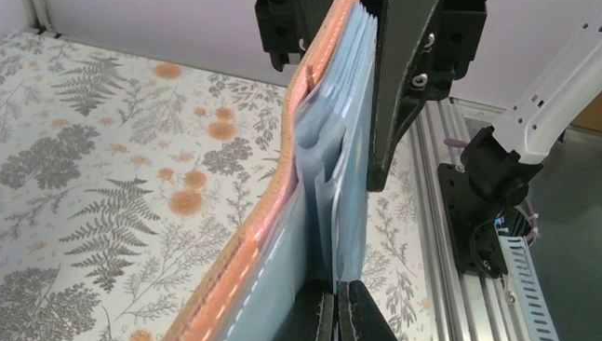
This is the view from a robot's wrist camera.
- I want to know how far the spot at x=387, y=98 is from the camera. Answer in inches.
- Close to 5.3 in.
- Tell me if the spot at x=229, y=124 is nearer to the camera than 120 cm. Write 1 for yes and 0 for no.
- 1
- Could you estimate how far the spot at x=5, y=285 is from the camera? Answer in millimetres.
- It's 424 mm away.
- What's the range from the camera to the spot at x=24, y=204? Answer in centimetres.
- Roughly 48.9 cm from the viewpoint.
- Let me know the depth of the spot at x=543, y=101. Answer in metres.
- About 0.430 m from the camera.
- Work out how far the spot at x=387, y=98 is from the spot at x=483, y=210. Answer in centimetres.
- I get 46.1 cm.
